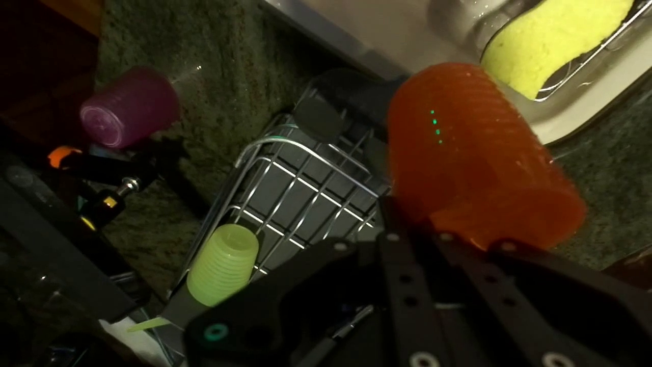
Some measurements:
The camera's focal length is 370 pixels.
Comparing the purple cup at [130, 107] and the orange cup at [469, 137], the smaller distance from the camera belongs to the orange cup.
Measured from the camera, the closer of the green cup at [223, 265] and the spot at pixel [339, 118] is the spot at pixel [339, 118].
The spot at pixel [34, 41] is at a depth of 44.0 inches.
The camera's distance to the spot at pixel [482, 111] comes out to 6.0 inches.
